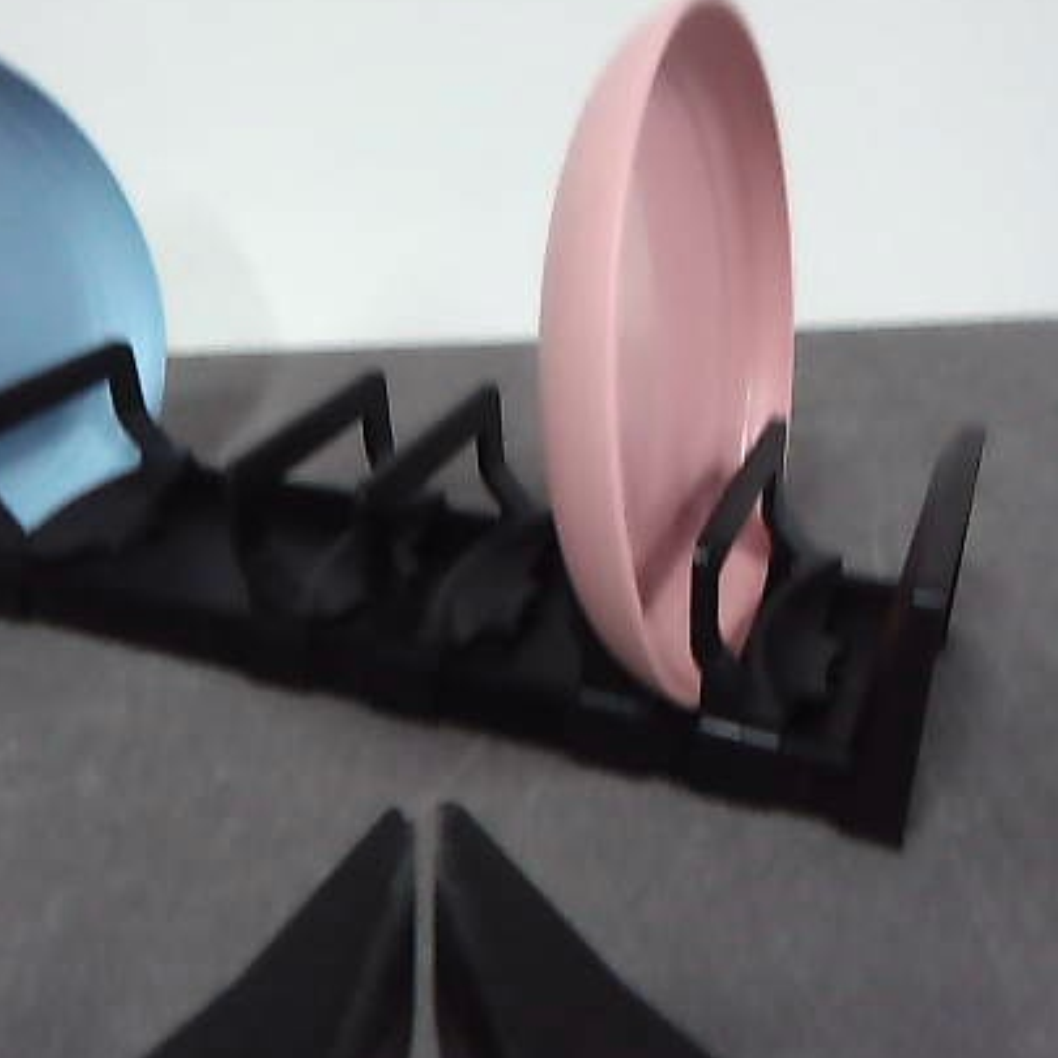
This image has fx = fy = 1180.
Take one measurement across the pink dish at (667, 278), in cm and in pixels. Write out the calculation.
Actual size ~ 17.1 cm
Opposite edges: (667, 9), (667, 693)
Apparent size = 693 - 9 = 684 px
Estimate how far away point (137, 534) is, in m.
0.488
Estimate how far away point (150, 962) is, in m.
0.296
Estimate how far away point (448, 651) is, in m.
0.384
